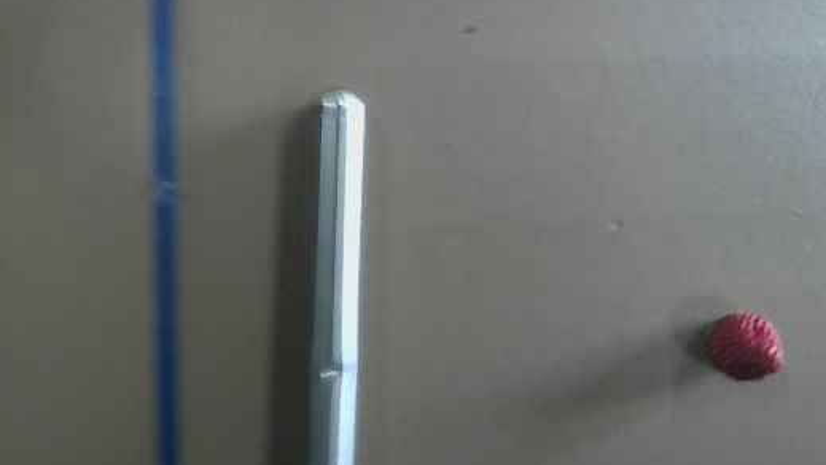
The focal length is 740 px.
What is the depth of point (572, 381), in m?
0.349
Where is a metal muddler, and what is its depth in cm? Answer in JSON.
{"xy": [336, 301], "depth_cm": 31.5}
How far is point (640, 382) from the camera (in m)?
0.354
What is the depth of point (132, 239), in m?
0.320
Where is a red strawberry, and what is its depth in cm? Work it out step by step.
Location: (745, 347)
Edges: (745, 314), (745, 379)
Size in the image = 379 − 314 = 65 px
True size ≈ 3.1 cm
Distance = focal length × true size ÷ size in the image = 740 × 3.1 ÷ 65 = 35.3 cm
